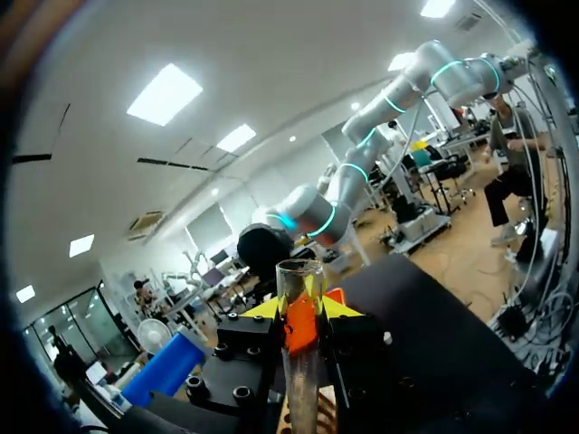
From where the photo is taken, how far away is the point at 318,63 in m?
1.93

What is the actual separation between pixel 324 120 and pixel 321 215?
4.46m

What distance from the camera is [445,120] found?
3.15 meters

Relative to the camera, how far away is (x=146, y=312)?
262.1 cm

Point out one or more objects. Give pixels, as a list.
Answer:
- slanting test tube [298, 384]

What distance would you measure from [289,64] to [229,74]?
79.5cm

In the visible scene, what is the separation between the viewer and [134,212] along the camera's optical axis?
2.52 m

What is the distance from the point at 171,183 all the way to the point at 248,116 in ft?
5.83

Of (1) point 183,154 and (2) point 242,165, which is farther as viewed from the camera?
(2) point 242,165

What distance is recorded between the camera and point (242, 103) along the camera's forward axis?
6.841 ft

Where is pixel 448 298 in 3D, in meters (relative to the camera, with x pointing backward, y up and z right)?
(-0.329, -0.171, 0.352)

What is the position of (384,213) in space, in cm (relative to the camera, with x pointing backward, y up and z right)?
(-385.8, 27.0, 185.1)

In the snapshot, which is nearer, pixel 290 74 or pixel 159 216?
pixel 290 74

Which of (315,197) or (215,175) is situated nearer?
(315,197)

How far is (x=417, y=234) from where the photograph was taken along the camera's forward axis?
1.90 m

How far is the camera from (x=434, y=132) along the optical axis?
12.923 ft

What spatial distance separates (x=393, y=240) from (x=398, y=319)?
6.775 feet

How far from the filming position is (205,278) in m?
2.13
